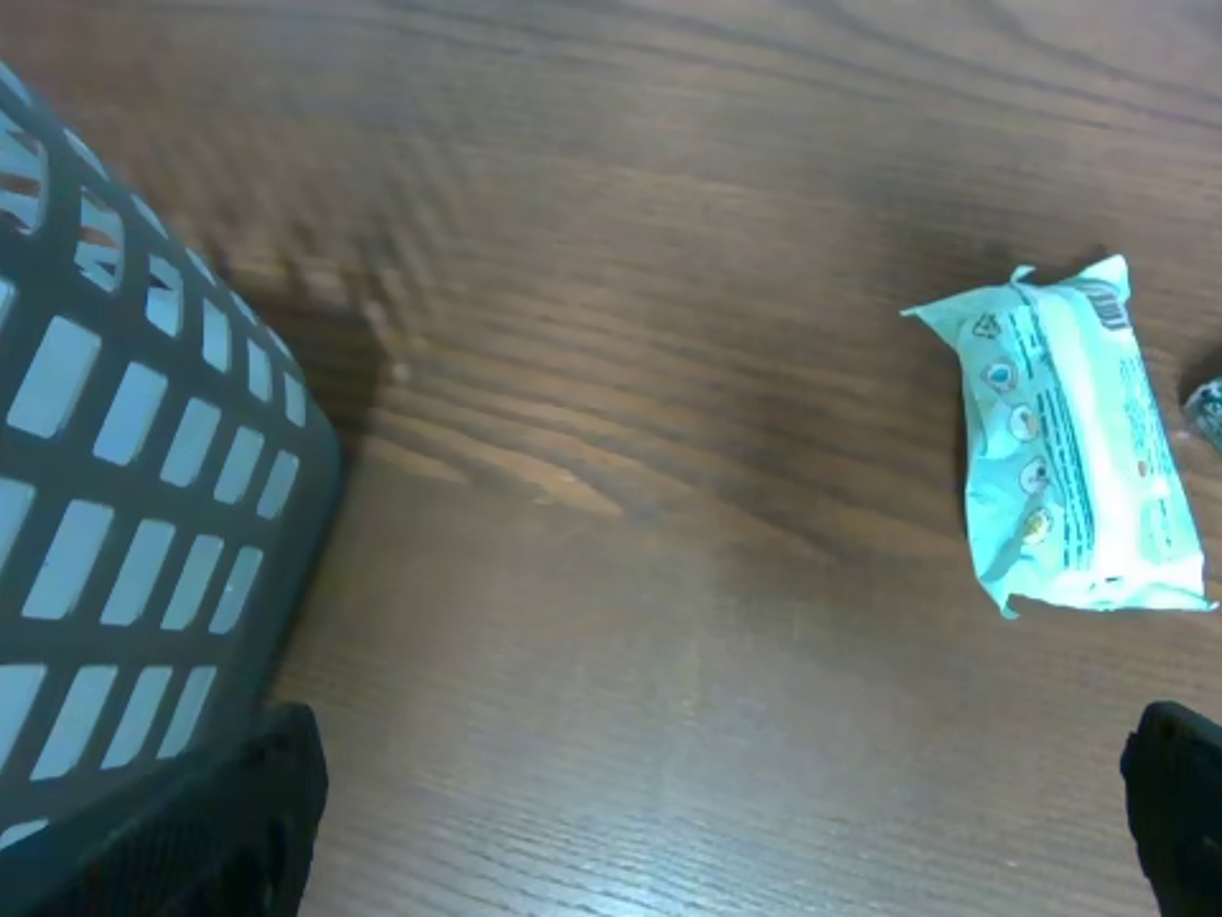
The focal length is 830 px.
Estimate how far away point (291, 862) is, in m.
0.092
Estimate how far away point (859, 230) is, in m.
0.323
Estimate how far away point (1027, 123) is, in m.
0.330
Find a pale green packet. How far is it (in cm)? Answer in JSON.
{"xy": [1083, 538], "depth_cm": 24.8}
